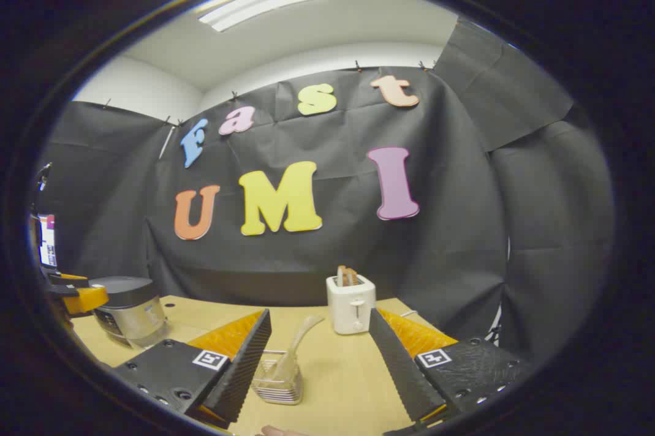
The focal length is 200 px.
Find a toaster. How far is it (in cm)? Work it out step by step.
Position in the image: (351, 303)
Edge pixels: (328, 306), (375, 302)
Size in the image = √((375 − 328)² + (306 − 302)²) = 47 px
Real size ≈ 12.3 cm
Depth = focal length × real size / size in the image = 200 × 12.3 / 47 = 52.3 cm
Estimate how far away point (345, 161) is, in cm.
72.1
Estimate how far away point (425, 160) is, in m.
0.626
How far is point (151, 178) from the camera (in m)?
1.025
